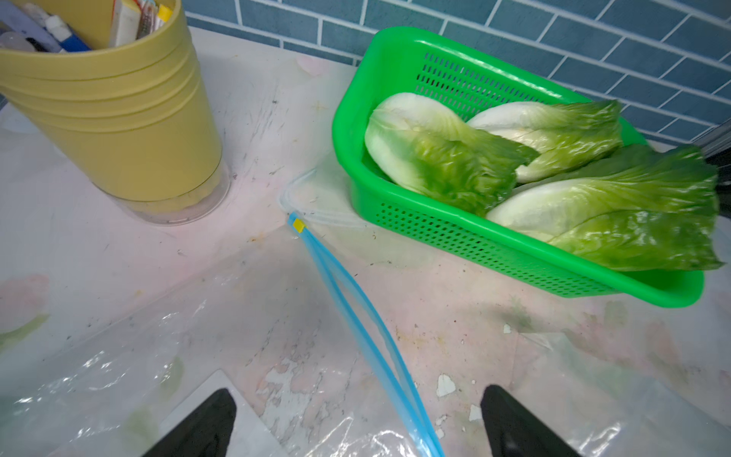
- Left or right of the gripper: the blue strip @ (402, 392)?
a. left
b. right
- b
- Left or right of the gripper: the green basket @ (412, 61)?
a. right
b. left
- a
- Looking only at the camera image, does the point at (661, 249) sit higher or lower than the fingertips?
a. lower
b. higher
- b
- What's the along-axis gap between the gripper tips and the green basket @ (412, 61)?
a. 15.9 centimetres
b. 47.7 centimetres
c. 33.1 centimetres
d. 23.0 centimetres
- c
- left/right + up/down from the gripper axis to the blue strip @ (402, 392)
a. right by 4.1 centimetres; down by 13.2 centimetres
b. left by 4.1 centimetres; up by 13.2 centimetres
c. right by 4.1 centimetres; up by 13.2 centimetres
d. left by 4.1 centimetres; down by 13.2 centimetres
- a
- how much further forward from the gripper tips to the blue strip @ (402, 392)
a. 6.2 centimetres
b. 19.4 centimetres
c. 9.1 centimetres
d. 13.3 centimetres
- c
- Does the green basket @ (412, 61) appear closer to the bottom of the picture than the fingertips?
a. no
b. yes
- a
